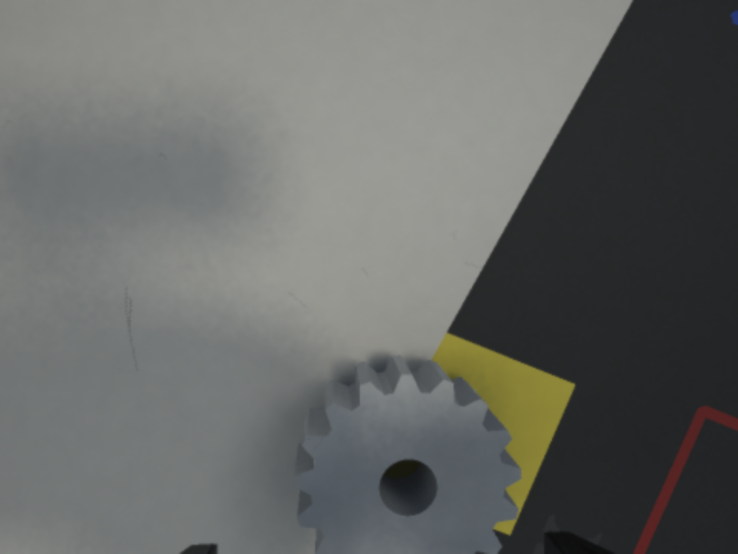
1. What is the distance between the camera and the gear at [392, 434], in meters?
0.156 meters
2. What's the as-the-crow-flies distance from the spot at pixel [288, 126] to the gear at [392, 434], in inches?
3.3 inches
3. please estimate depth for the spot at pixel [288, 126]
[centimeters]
17.2 centimeters
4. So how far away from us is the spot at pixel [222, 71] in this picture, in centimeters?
17.0 centimeters
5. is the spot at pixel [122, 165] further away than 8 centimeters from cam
yes
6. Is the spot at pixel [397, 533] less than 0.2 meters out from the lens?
yes
